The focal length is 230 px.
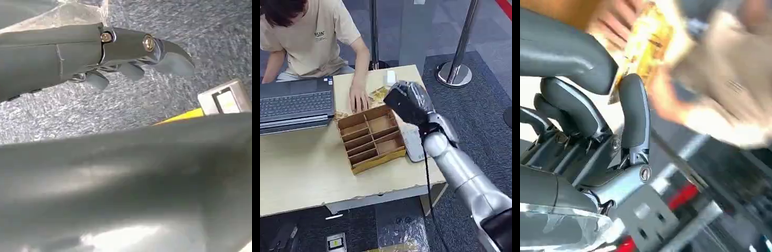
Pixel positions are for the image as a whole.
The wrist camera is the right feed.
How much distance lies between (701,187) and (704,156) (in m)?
2.487

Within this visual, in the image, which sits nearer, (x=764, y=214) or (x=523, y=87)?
(x=523, y=87)

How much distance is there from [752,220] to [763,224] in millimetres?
136

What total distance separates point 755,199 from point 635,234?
290.5cm

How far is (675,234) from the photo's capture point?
0.899 metres

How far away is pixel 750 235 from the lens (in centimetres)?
319.4

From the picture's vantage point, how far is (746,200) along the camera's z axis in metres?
3.364

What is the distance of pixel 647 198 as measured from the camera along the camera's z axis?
1.016 m

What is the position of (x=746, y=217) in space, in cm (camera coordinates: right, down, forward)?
(138.9, 128.3, 327.1)

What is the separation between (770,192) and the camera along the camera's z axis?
3.266 metres

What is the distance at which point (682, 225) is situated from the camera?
908 millimetres

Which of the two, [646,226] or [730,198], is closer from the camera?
[646,226]

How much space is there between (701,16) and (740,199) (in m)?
3.381

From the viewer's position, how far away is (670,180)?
365.0cm

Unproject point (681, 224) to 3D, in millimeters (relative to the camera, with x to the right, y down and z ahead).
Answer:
(137, 394, 912)

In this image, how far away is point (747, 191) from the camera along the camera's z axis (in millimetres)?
3401

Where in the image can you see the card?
[643,39]
